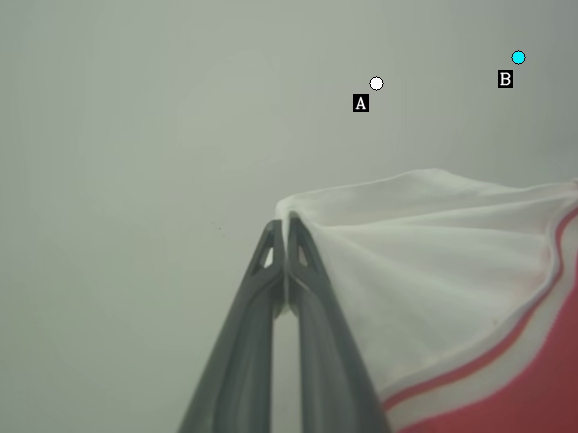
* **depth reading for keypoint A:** 16.7 inches
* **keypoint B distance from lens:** 15.8 inches
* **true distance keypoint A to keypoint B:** 8.4 inches
